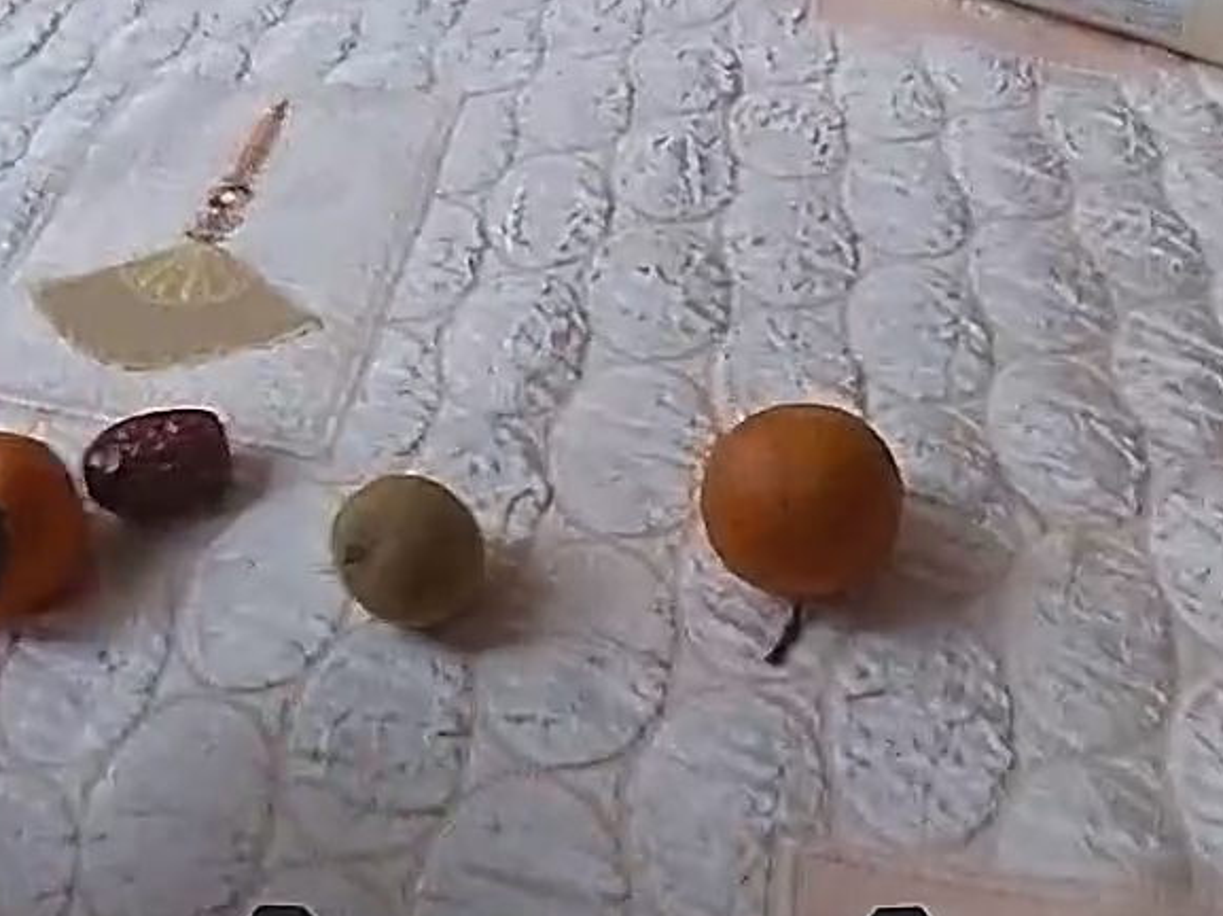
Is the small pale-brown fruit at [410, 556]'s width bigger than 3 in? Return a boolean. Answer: False
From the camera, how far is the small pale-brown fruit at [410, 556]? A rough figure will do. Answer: 8 in.
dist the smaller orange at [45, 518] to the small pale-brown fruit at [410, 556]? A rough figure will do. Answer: 3 in.
